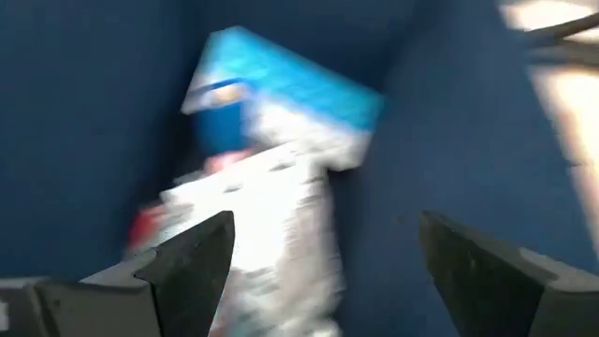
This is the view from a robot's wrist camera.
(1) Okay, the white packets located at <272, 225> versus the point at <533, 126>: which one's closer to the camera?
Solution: Looks like the point at <533, 126>.
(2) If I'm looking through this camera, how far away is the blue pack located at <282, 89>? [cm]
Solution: The camera is 32.2 centimeters from the blue pack located at <282, 89>.
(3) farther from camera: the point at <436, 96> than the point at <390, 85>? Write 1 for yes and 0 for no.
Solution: 0
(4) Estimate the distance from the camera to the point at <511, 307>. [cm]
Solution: Its depth is about 6.6 centimeters.
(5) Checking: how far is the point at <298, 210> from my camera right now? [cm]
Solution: I'd say 24.1 centimeters.
